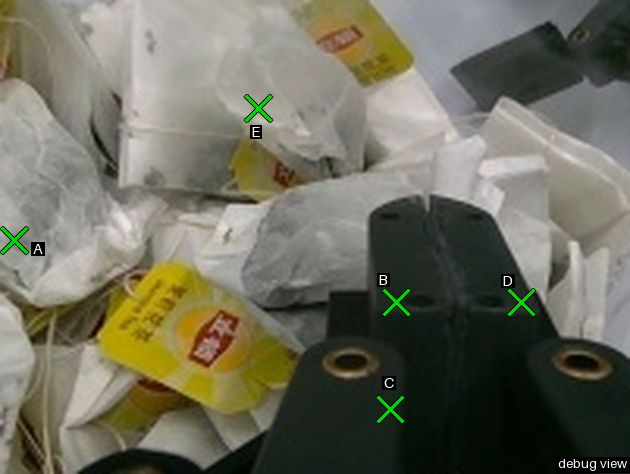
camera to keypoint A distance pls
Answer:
13.8 cm.
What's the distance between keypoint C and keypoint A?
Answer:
10.0 cm.
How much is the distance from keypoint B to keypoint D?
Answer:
1.5 cm.
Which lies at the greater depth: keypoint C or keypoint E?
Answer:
Keypoint E.
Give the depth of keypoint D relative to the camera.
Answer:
8.1 cm.
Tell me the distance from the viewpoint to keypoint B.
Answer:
8.2 cm.
